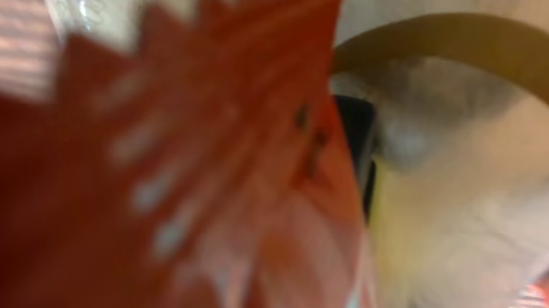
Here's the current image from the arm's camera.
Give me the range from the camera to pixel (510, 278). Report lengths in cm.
14 cm

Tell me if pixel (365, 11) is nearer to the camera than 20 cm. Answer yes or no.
yes

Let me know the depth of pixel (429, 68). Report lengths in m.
0.13 m

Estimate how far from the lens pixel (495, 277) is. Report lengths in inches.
5 in

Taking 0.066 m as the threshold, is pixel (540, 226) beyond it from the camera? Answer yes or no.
yes

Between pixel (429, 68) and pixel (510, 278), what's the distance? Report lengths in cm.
7 cm

